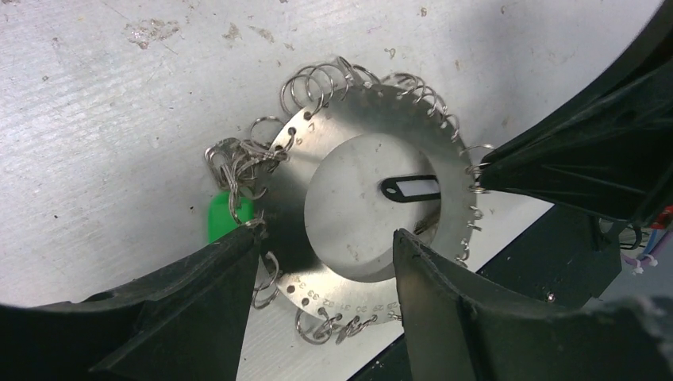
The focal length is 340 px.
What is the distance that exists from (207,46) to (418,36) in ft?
0.427

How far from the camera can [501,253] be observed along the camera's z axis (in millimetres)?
286

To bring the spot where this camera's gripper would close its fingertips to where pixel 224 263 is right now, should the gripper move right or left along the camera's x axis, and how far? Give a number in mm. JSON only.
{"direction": "left", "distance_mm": 29}

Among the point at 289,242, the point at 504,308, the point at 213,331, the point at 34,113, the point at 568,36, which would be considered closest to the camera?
the point at 504,308

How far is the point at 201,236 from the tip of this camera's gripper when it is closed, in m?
0.064

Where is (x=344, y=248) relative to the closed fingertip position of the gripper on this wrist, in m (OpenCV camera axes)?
(0.011, 0.016, 0.061)

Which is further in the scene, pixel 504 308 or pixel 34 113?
pixel 34 113

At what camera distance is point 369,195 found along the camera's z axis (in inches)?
8.43

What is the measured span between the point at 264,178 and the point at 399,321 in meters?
0.143

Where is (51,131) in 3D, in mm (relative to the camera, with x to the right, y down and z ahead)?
(-114, -26, 137)

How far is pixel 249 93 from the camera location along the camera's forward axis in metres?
0.172

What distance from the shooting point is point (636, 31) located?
0.344 meters

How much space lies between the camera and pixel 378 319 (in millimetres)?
214

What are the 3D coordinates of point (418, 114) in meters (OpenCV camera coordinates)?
(0.049, -0.047, 0.199)

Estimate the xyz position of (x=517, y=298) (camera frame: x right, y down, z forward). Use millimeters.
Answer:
(41, 23, 77)

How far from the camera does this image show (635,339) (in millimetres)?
32

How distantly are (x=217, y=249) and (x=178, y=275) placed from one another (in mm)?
22

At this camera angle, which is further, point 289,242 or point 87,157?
point 289,242

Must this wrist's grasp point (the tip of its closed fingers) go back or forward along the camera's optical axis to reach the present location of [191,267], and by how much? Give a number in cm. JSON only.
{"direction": "back", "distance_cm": 5.4}

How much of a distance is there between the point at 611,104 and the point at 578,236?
0.229m

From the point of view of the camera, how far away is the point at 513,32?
0.848 ft

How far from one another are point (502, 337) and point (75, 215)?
0.165m

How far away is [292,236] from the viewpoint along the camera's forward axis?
0.185m

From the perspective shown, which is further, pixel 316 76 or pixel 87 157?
pixel 316 76

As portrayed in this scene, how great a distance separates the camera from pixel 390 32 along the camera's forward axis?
0.679 ft

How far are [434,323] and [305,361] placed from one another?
149 mm

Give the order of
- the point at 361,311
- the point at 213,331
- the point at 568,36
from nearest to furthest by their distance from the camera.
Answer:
the point at 213,331
the point at 361,311
the point at 568,36
